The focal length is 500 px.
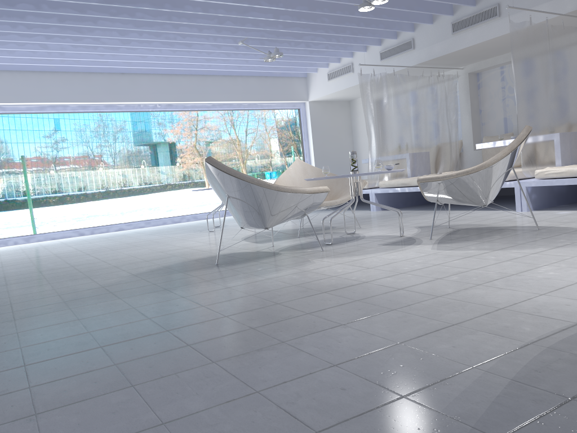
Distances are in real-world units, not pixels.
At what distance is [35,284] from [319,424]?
2.96 m

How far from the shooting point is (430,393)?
1.19 meters

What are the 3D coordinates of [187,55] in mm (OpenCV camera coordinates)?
(-1454, -2326, 7224)

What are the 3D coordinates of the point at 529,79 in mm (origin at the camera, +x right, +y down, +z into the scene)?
(2398, -1366, 4974)

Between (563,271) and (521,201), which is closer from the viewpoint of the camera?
(563,271)

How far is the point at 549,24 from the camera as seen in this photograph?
5129 mm

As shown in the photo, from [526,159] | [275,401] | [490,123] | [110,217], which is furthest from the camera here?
[110,217]

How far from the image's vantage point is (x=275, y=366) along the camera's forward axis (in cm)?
147

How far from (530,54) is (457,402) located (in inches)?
189

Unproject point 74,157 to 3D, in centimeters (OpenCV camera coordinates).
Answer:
(-390, -107, 910)

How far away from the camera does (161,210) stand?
32.6 ft

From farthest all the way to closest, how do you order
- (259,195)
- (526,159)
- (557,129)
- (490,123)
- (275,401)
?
(490,123) → (557,129) → (526,159) → (259,195) → (275,401)

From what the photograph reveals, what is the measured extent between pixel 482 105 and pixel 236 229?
14.4 ft

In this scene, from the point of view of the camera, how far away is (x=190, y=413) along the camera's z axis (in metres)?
1.21

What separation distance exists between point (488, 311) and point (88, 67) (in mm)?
7306

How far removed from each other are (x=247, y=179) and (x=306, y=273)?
851mm

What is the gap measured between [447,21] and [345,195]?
3310 mm

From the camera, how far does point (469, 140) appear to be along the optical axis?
7.74 meters

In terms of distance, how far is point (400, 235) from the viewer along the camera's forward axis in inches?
157

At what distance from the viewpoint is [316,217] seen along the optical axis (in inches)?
263

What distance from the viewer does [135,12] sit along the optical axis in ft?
17.9

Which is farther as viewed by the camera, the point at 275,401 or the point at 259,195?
the point at 259,195

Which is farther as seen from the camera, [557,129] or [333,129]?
[333,129]
